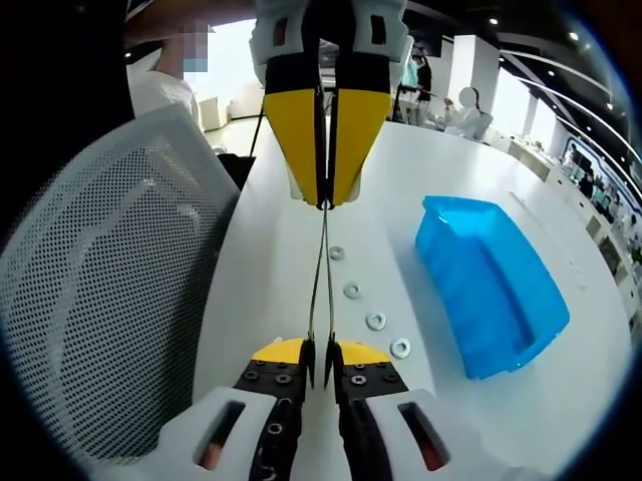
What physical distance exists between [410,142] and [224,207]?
0.483m

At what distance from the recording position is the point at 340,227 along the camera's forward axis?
0.735 feet

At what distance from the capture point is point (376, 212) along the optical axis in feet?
0.809

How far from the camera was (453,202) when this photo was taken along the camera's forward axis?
182mm

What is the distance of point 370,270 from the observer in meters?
0.186

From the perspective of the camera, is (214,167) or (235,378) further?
(214,167)

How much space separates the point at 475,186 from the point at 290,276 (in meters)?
0.397

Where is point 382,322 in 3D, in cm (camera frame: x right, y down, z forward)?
(4.4, 5.8, 14.8)

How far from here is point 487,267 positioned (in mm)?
187

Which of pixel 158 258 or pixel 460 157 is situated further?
pixel 460 157

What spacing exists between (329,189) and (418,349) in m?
0.132

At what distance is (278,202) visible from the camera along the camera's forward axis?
0.254 metres

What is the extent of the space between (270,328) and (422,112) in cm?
263.6

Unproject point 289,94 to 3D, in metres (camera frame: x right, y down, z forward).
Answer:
(-0.013, -0.055, 0.063)

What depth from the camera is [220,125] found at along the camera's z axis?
316.1 centimetres

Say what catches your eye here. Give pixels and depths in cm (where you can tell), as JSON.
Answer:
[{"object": "small metal washers", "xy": [376, 321], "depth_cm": 15.1}, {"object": "white counter", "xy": [271, 302], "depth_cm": 15.9}, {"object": "blue container", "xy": [492, 282]}]

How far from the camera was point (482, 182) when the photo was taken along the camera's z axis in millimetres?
356
